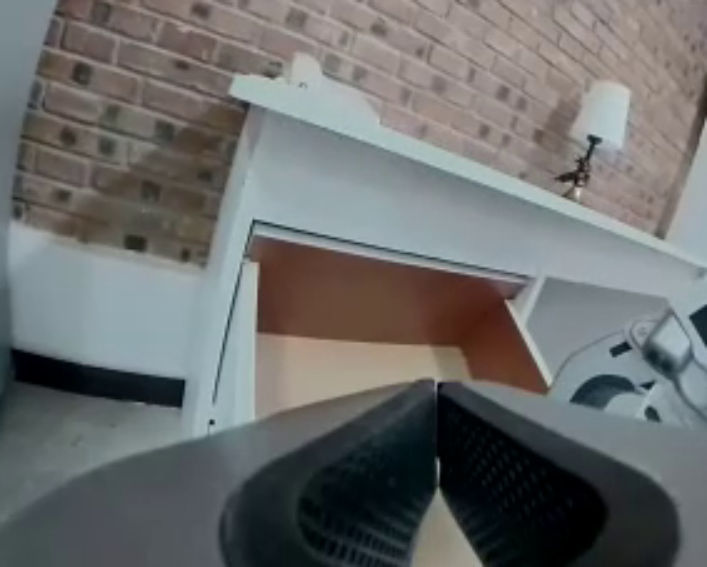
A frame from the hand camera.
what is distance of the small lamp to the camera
0.801 meters
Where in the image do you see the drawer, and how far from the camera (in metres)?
(x=375, y=333), 0.418 meters
